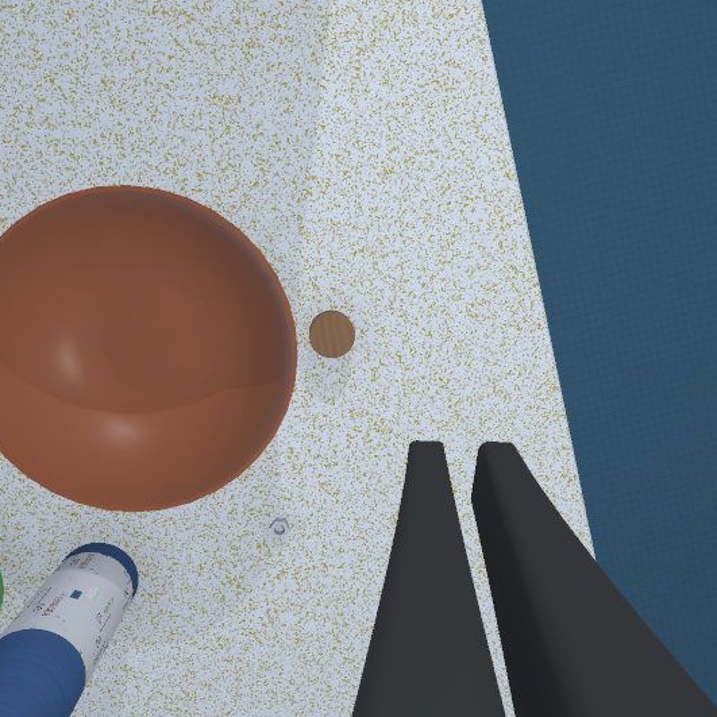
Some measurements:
Measured only along the gripper's pointing direction, how far away from the fingertips is the nut in centimeters? Format: JSON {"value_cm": 23.0}
Compute the x-y correction (end-effector frame, no approach) needed to point the gripper at the bottle. (in centimeters) Format: JSON Positive means right and up. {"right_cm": -19.0, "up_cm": -23.2}
Do you know how far the fingertips are from the cylinder in centimeters? Format: JSON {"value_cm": 29.9}
What is the separation between the fingertips and the bowl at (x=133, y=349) in centimeters? Format: JSON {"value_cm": 35.3}
How deep is the bottle relative to the fingertips, in the gripper's pointing direction in centimeters? Format: JSON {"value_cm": 12.3}
